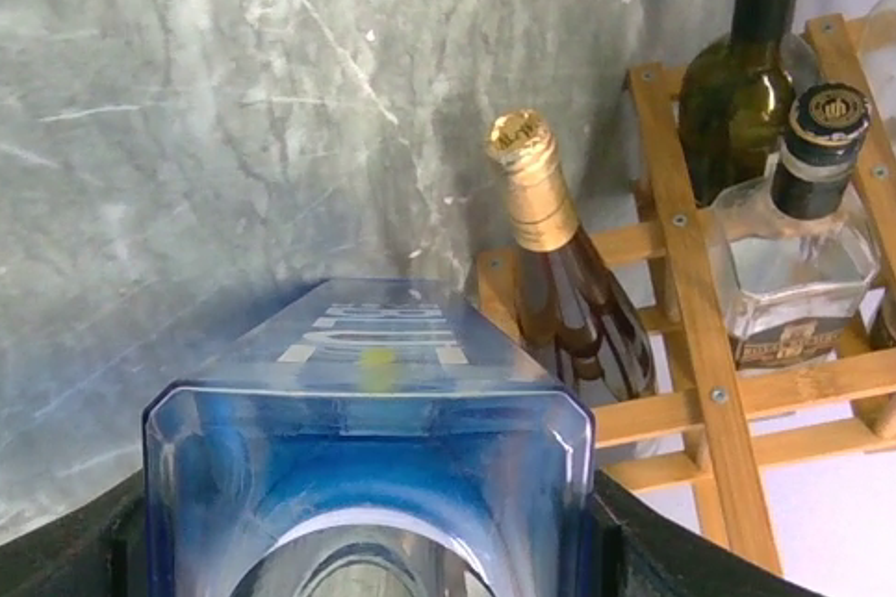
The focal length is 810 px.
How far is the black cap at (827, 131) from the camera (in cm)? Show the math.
True span ≈ 3.1 cm
Opposite edges: (827, 84), (827, 165)
Span in pixels = 165 - 84 = 81 px
Depth = focal length * true span / span in pixels = 810 * 3.1 / 81 = 31.0 cm
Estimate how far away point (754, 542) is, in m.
0.366
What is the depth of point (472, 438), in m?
0.110
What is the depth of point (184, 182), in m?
0.276
